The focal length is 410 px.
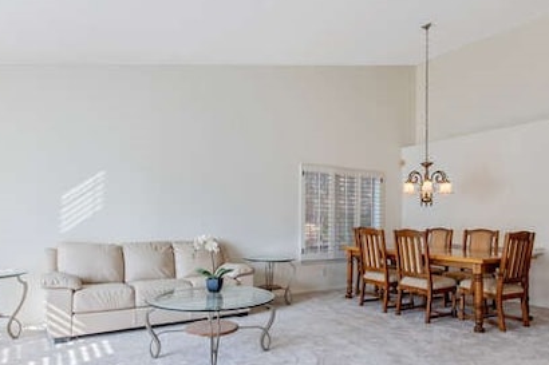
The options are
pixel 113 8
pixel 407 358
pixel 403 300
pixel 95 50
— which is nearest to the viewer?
pixel 407 358

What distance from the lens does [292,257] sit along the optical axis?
19.7 feet

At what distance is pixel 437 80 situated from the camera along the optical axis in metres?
7.11

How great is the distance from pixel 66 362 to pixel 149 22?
3.18 meters

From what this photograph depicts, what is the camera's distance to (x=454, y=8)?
504cm

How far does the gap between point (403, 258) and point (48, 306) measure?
12.3ft

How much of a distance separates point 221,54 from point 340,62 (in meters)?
2.01

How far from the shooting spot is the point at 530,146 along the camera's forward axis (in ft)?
17.9

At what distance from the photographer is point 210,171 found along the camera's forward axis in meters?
5.56

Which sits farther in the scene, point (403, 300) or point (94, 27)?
point (403, 300)

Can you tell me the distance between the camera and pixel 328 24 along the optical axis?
4868 millimetres

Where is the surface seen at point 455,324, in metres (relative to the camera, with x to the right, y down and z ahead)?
(1.96, 1.54, 4.31)

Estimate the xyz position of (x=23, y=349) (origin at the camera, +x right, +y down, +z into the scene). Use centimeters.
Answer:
(-225, 151, 363)

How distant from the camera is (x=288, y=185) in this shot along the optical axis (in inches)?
239

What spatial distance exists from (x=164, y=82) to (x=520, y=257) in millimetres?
4627

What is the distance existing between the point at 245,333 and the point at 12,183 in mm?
2996

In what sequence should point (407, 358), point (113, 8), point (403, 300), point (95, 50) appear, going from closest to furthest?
1. point (407, 358)
2. point (113, 8)
3. point (95, 50)
4. point (403, 300)

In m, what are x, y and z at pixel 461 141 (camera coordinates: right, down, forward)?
(2.90, -0.63, 6.41)

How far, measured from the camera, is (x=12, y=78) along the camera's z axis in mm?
4606

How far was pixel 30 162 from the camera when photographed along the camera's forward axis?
4604mm

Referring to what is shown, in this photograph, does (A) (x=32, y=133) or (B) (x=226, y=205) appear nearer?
(A) (x=32, y=133)

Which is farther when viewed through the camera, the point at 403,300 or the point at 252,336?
the point at 403,300

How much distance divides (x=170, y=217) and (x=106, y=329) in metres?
1.67
